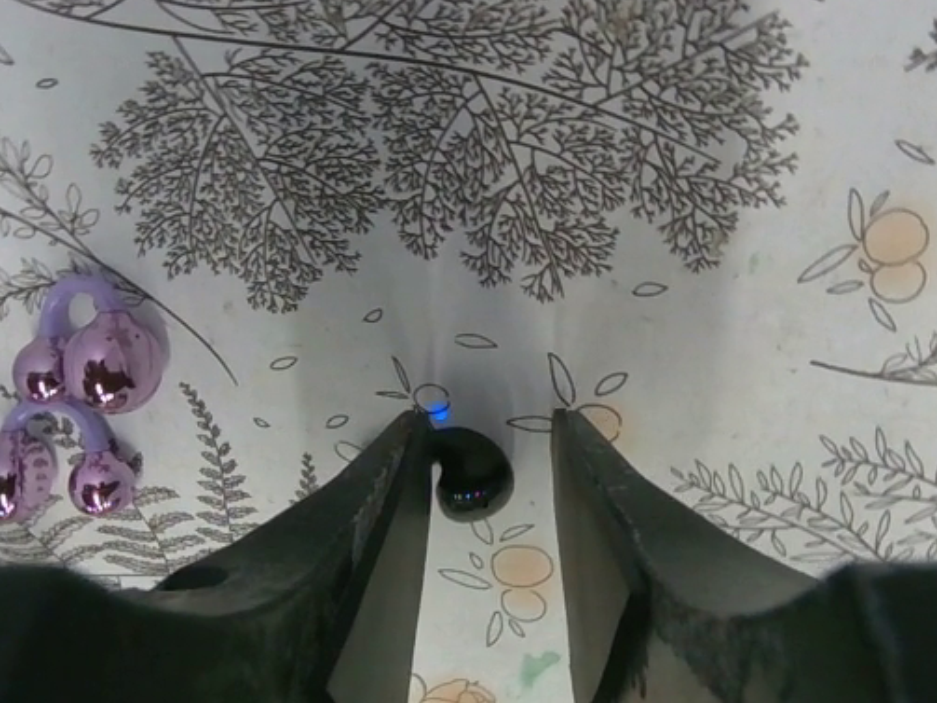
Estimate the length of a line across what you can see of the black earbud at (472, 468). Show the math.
Physical span ≈ 1.8 cm
Edge pixels: (465, 427), (481, 515)
Span in pixels = sqrt((481 - 465)^2 + (515 - 427)^2) = 89 px
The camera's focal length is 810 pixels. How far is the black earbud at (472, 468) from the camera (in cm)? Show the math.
Depth = focal length * physical span / span in pixels = 810 * 1.8 / 89 = 16.4 cm
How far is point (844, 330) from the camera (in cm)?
14.0
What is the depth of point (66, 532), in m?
0.180
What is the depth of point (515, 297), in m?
0.145
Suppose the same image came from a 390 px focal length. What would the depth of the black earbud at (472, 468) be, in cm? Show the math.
Depth = focal length * physical span / span in pixels = 390 * 1.8 / 89 = 7.9 cm
